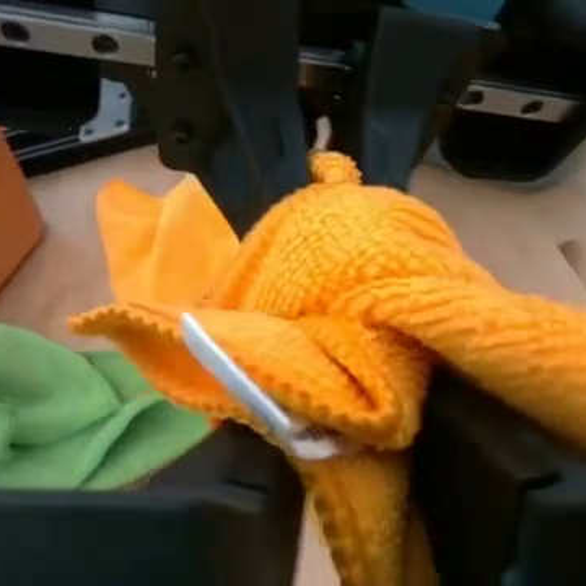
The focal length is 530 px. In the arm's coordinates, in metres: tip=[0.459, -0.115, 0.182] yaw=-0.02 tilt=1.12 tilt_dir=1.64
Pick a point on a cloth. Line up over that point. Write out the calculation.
Cloth: pixel (350, 298)
Going straight down, the gripper lands: below the image
Gap right in the image ~ 0.002 m
Gap up in the image ~ -0.002 m
Image right, in the arm's axes = (cos(yaw), sin(yaw)) = (cos(-0.02), sin(-0.02)) = (1.000, -0.020)
Image up, in the arm's axes = (-sin(yaw), cos(yaw)) = (0.020, 1.000)
Move = gap right * image right + gap up * image up = 0.002 * (1.000, -0.020) + (-0.002) * (0.020, 1.000) = (0.002, -0.002) m
New position = tip + move = (0.459, -0.115) + (0.002, -0.002) = (0.461, -0.117) m
Distance to move = sqrt(0.002**2 + (-0.002)**2) = 0.003 m
Lined up already (within 0.02 m)? 0.003 < 0.02, so yes
